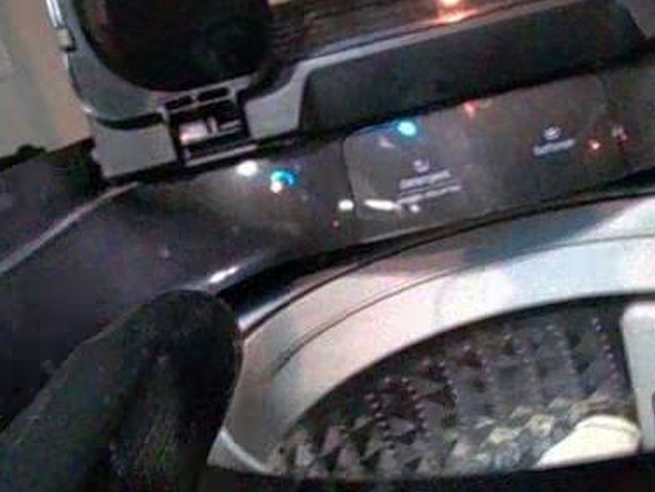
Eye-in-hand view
Operator: Estimate, in the real 3D scene, the distance from the point near 489,153 to the spot at pixel 529,327. Report lengths in mm. Digits only.
Robot: 159
Operator: Compute the depth of the point near 489,153 in camera coordinates. Report lengths in mm. Digits only.
Robot: 440
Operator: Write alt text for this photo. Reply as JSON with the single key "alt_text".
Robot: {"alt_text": "Tilted, grainy view into an open top-loading washing machine, with a dark gripper finger at the lower left."}
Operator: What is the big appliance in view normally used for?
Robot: Washing clothes
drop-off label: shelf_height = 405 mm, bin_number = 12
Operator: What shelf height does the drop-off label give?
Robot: 405 mm
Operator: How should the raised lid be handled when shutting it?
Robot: Lower it gently, keeping fingers clear
Operator: Estimate the camera's range to the spot at pixel 169,79. Report lengths in mm. Digits only.
Robot: 421
